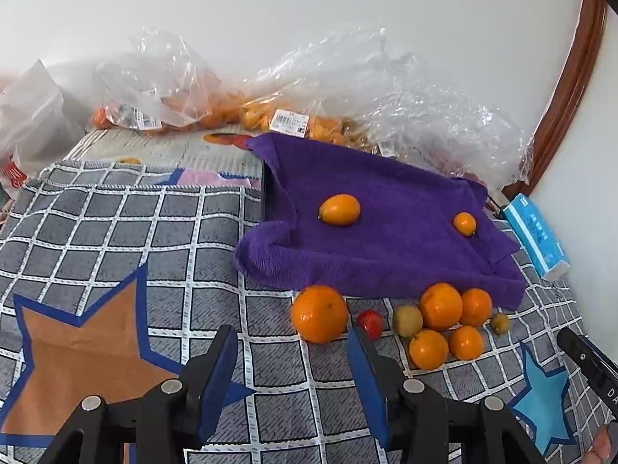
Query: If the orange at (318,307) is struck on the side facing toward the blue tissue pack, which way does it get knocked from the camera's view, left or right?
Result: left
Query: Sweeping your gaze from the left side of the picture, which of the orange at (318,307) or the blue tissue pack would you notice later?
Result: the blue tissue pack
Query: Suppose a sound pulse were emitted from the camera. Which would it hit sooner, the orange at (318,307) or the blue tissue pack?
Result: the orange
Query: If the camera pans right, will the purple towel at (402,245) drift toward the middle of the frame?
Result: yes
